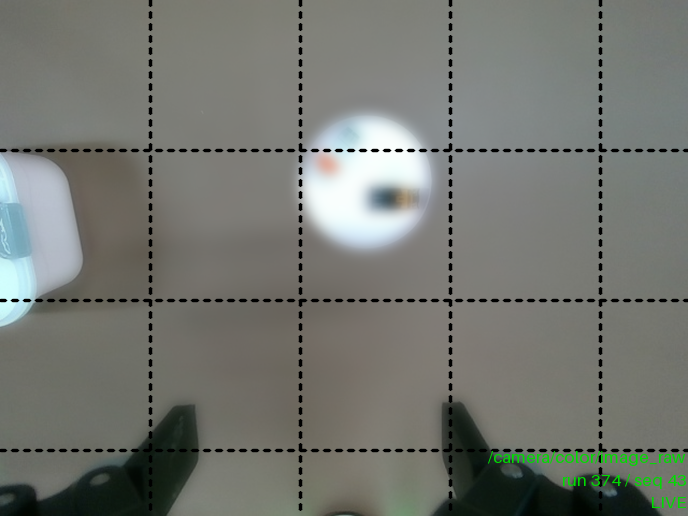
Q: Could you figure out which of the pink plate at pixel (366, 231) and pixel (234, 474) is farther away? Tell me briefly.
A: Pixel (234, 474) lies farther out.
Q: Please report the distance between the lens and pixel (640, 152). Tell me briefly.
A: Roughly 22.5 inches from the viewpoint.
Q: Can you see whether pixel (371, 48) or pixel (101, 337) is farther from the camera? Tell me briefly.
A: Pixel (101, 337) is more distant.
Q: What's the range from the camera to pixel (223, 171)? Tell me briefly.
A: Close to 24.1 inches.
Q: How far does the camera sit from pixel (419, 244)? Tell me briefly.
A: Maybe 24.3 inches.
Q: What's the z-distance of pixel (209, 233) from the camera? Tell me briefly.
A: Depth: 24.9 inches.
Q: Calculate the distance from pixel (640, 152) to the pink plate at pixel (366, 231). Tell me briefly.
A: My estimate is 15.6 inches.
